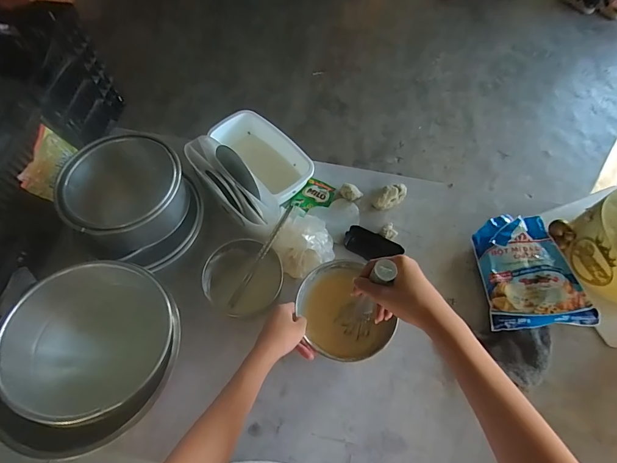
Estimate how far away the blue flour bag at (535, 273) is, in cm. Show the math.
Opposite edges: (488, 310), (598, 310)
Actual span ≈ 19.8 cm
Apparent span = 598 - 488 = 110 px
Focal length ≈ 350 px
Distance = focal length × actual span / apparent span = 350 × 19.8 / 110 = 63.0 cm
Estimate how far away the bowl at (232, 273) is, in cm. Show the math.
Opposite edges: (201, 278), (283, 278)
Actual span ≈ 14.3 cm
Apparent span = 283 - 201 = 82 px
Distance = focal length × actual span / apparent span = 350 × 14.3 / 82 = 61.0 cm
